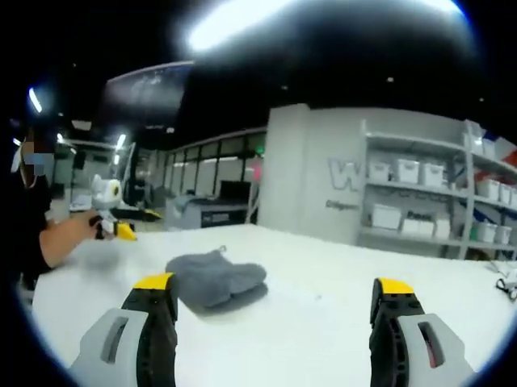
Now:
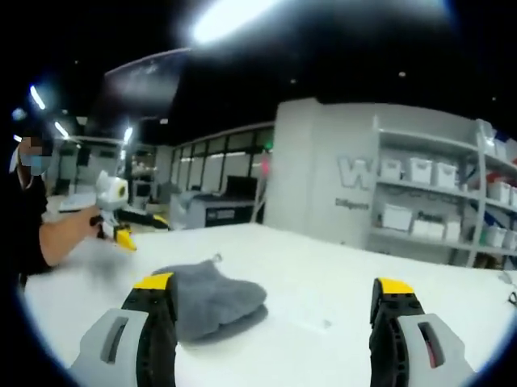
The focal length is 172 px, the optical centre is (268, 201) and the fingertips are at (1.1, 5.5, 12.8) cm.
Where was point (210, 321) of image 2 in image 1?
[224, 291]
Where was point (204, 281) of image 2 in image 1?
[214, 265]
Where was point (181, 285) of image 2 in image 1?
[193, 268]
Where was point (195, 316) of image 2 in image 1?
[211, 288]
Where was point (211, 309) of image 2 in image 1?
[224, 281]
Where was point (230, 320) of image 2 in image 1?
[240, 291]
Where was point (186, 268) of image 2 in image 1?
[195, 257]
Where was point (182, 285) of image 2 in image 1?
[195, 267]
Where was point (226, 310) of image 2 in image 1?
[236, 283]
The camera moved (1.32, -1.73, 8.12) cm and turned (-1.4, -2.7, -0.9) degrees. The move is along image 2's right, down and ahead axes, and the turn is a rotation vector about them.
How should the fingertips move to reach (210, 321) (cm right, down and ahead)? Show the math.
Match in image 1: (224, 291)
Lens distortion: too large to triangulate
Depth by eye ~ 18.0 cm
Right of the camera ~ -7.9 cm
Down from the camera ~ 16.2 cm
Offset = (right, down, depth) - fingertips = (-7.9, 16.2, 18.0) - (1.1, 5.5, 12.8) = (-9.0, 10.7, 5.2) cm
Would the fingertips close on that exact spot? no
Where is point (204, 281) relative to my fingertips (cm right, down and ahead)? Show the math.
Match in image 1: (214, 265)
Lens distortion: too large to triangulate
Depth by eye ~ 27.8 cm
Right of the camera ~ -11.9 cm
Down from the camera ~ 15.0 cm
Offset = (right, down, depth) - fingertips = (-11.9, 15.0, 27.8) - (1.1, 5.5, 12.8) = (-13.0, 9.5, 15.0) cm
Would the fingertips close on that exact spot? no
